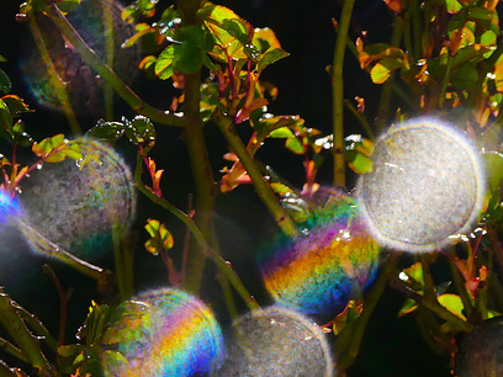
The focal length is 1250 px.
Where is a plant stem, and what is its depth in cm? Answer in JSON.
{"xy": [199, 238], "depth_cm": 52.5}
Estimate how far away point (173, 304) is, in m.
0.566
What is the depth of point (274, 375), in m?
0.554
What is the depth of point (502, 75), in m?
0.592
